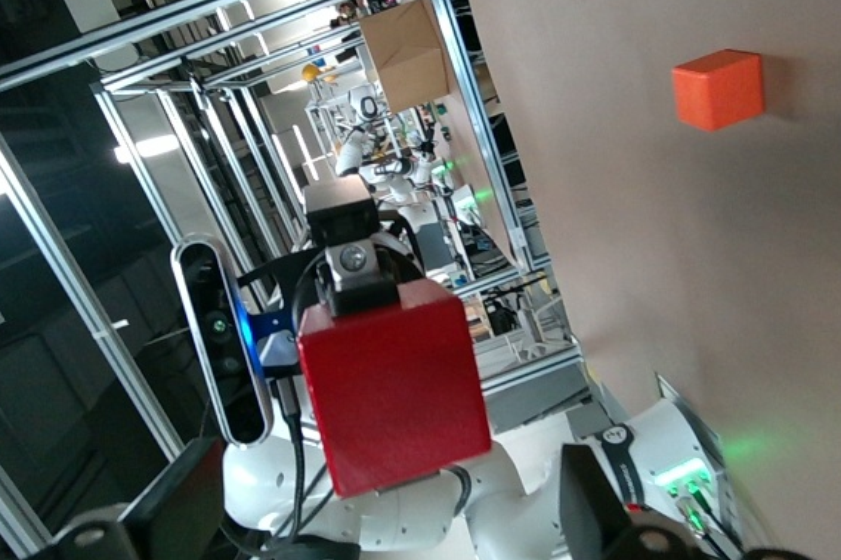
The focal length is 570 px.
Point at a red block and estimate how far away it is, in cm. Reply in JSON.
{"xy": [392, 376], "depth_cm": 15.0}
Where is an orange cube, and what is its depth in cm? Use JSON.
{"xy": [717, 87], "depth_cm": 45.0}
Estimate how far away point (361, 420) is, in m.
0.150
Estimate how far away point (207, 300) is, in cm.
27.8
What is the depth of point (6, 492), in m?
0.974
